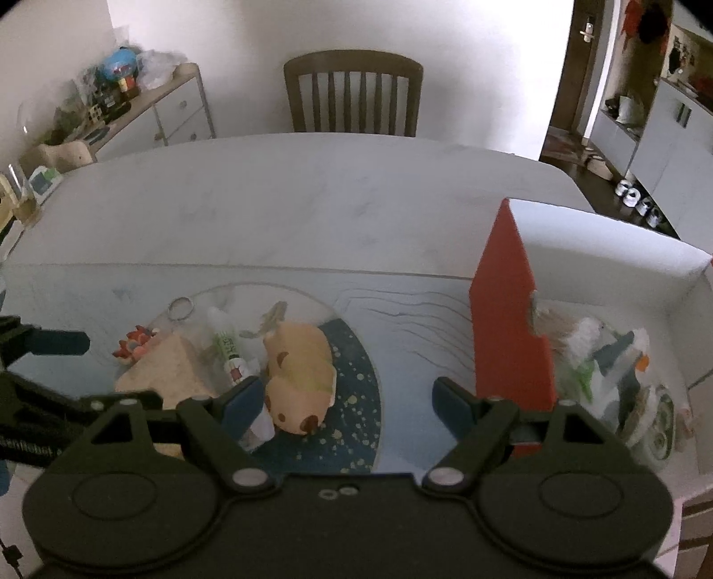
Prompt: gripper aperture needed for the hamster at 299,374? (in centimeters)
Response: I'd estimate 4.5 cm.

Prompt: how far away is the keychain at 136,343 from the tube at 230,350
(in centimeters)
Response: Around 10.0 cm, point to point.

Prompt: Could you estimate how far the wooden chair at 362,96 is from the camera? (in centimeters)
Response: About 95.3 cm from the camera.

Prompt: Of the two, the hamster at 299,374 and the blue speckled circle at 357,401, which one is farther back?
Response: the blue speckled circle

